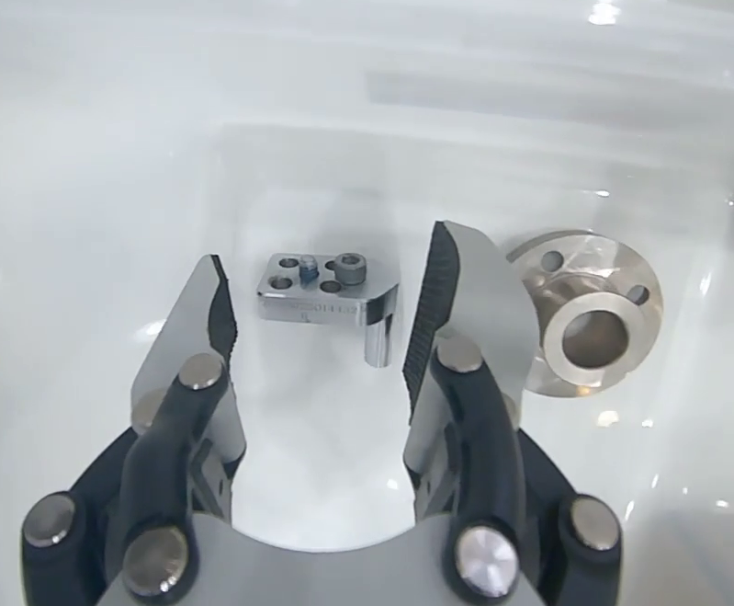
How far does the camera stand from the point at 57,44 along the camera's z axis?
0.429ft

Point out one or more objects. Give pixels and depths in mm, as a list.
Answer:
- metal block (310,295): 121 mm

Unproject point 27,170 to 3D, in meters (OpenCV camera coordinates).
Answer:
(-0.127, -0.047, 0.148)

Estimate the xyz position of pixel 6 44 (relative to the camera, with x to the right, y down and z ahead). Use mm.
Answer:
(-127, -88, 131)

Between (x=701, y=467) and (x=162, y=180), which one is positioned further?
(x=701, y=467)

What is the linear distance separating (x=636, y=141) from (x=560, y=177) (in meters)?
0.026

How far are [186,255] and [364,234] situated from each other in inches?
2.59

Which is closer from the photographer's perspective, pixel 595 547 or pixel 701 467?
pixel 595 547

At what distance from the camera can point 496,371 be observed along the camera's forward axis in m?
0.093

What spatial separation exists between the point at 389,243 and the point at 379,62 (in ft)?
0.197

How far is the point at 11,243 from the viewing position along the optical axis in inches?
6.26

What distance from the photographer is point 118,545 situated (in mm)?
66

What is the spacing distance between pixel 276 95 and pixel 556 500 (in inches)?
5.13

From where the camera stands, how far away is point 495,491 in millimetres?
70

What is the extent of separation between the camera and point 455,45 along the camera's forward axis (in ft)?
0.420

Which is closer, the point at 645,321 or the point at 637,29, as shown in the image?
the point at 637,29

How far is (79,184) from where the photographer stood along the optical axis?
5.90 inches

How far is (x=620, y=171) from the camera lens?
5.52 inches
